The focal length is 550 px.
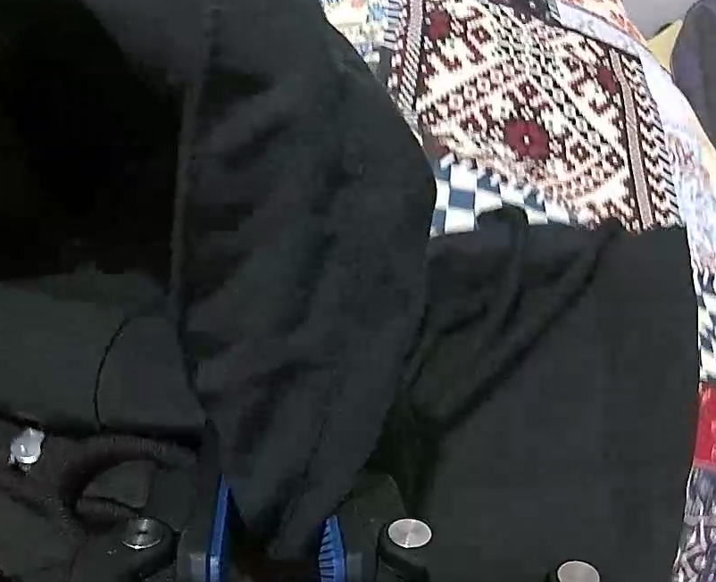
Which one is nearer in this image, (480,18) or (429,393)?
(429,393)

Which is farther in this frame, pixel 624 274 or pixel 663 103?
pixel 663 103

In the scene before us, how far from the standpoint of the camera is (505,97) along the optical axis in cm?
37.6

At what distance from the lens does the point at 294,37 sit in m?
0.091

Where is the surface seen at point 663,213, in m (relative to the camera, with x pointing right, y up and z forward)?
(0.224, 0.054, 0.350)

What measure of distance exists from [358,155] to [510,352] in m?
0.132

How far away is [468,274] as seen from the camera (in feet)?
0.695

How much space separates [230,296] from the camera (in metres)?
0.092

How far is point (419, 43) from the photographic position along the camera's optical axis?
1.241 ft

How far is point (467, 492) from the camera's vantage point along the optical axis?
0.183 metres

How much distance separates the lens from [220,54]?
82 millimetres

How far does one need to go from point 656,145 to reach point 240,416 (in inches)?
16.14

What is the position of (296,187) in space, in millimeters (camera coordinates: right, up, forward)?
(-10, 18, 92)

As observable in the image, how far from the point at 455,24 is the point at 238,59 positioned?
0.357 m

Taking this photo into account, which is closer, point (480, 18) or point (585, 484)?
point (585, 484)

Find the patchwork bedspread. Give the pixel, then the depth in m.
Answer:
(549,86), 0.383 m

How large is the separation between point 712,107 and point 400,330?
1333mm

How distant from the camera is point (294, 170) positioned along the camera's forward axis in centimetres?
9.2
